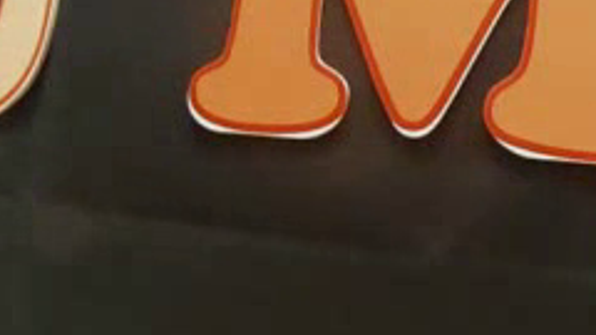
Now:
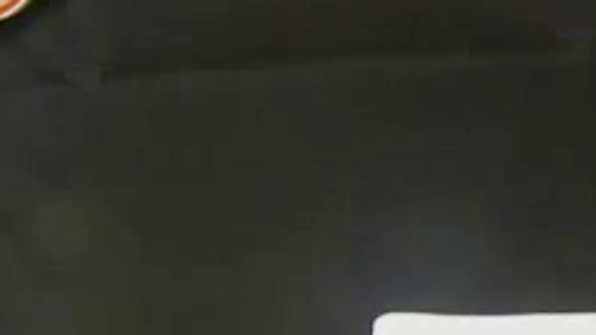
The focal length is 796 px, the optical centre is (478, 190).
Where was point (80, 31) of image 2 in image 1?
[33, 154]
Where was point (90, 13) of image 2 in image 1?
[44, 142]
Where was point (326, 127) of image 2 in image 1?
[219, 283]
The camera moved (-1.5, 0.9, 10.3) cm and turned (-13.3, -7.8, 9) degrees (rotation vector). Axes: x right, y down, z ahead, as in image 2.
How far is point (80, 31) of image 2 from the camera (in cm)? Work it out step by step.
In image 1: (33, 154)
Lens distortion: too large to triangulate
Depth ≈ 48.5 cm
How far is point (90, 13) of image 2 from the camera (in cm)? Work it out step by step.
In image 1: (44, 142)
Lens distortion: too large to triangulate
Depth ≈ 47.8 cm
